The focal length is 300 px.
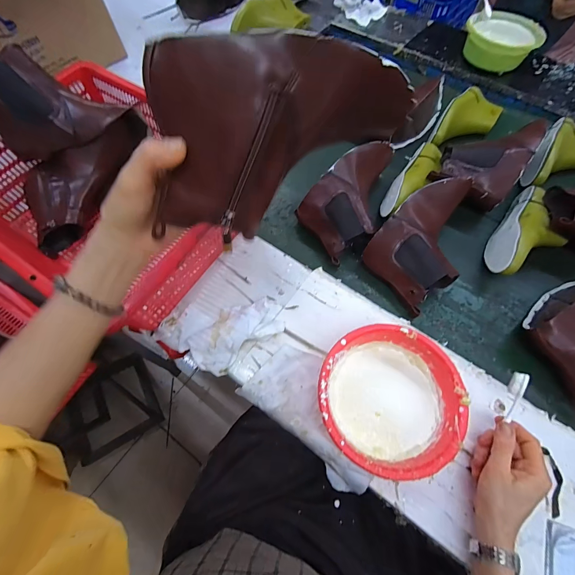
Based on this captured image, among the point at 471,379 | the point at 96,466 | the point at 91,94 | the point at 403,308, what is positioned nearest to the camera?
the point at 471,379

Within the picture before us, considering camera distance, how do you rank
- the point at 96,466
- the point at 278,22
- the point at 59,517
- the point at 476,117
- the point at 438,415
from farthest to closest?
1. the point at 96,466
2. the point at 278,22
3. the point at 476,117
4. the point at 438,415
5. the point at 59,517

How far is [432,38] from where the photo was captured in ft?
2.882

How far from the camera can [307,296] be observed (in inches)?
21.20

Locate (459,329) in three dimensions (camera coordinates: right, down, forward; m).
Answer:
(0.309, 0.076, 0.543)

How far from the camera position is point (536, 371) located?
0.517 meters

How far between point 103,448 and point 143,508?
25.4 cm

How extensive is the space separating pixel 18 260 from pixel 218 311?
0.279 m

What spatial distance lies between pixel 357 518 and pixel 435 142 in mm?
774

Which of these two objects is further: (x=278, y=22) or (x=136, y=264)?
(x=278, y=22)

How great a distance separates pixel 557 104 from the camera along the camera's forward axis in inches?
30.51

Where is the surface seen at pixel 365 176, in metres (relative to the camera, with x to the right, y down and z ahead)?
(0.160, -0.228, 0.623)

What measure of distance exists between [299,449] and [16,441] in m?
0.402

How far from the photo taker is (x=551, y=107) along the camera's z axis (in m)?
0.777

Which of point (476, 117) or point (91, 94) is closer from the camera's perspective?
point (91, 94)

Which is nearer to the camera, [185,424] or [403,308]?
[403,308]

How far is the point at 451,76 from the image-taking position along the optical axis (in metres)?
0.839

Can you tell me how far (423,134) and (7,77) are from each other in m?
0.835

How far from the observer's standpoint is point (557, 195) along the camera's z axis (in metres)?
0.575

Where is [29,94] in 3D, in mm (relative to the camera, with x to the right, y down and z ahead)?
(-431, -323, 504)

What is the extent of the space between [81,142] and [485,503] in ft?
2.714

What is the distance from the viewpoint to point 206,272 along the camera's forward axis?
0.558 m

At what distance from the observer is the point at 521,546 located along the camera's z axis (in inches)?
15.68
